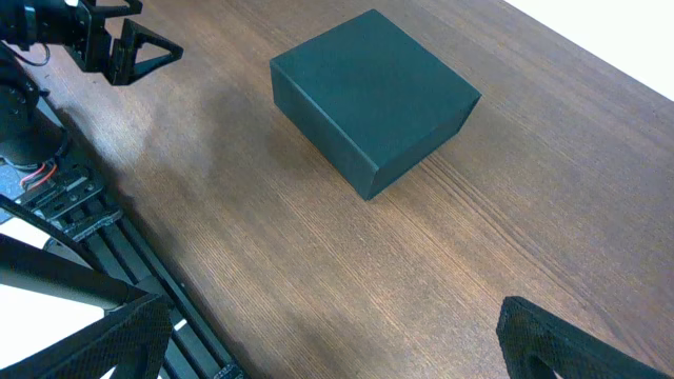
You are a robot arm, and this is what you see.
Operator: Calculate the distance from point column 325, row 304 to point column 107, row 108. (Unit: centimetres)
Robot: 41.5 centimeters
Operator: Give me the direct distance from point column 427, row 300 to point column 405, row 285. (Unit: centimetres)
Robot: 2.8 centimeters
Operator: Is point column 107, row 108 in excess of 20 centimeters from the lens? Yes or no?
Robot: yes
